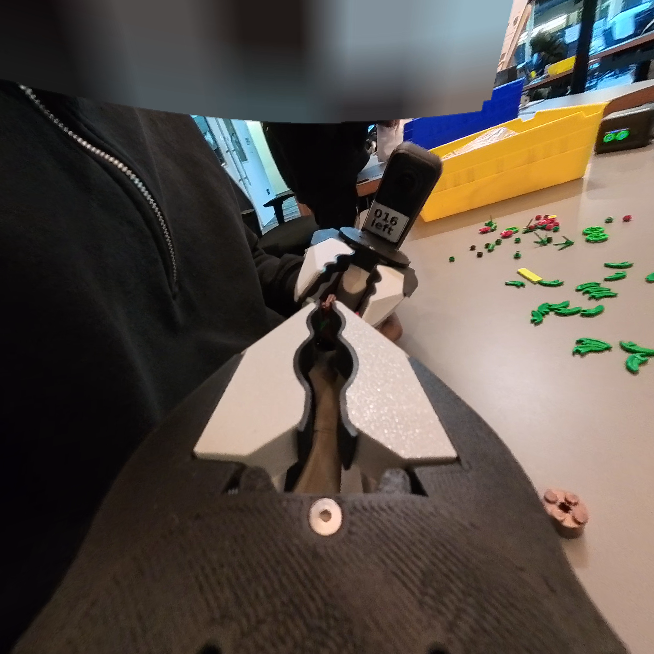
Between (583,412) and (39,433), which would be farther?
(583,412)

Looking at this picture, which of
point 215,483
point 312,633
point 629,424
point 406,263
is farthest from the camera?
point 406,263

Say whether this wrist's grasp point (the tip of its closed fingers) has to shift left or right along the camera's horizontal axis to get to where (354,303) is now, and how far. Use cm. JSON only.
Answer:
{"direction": "right", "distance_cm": 2.5}

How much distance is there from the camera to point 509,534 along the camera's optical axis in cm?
5.1

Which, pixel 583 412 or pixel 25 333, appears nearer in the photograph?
pixel 25 333

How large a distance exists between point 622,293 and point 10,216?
16.13 inches

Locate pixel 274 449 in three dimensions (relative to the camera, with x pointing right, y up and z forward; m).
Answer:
(-0.013, -0.030, 0.067)

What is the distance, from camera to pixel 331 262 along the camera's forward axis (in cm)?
18.8

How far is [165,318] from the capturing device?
0.611 feet

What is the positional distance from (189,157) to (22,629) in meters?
0.31

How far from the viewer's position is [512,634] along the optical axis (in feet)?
0.12

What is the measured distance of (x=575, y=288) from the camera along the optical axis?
0.26m

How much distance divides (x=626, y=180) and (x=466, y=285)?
13.59 inches

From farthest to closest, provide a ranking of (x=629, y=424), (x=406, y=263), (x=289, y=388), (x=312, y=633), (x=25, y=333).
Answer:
(x=406, y=263)
(x=629, y=424)
(x=25, y=333)
(x=289, y=388)
(x=312, y=633)

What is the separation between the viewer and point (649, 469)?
0.14 metres

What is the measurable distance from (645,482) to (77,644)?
218 millimetres

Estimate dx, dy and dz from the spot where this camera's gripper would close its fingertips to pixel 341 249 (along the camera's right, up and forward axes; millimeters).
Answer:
(11, 48, 68)

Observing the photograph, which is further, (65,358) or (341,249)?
(341,249)

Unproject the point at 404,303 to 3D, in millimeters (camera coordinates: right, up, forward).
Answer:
(94, 29, 336)

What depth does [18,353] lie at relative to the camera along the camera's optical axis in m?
0.11

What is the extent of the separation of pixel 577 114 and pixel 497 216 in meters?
0.17

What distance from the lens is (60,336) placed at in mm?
125

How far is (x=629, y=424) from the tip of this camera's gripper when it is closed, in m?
0.19

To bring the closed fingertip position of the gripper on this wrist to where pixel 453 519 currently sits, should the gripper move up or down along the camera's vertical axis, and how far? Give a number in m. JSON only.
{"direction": "down", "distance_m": 0.049}

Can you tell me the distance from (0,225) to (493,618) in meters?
0.19

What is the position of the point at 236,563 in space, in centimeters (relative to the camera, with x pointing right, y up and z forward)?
(-1.5, -3.8, 4.4)

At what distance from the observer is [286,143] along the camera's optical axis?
832mm
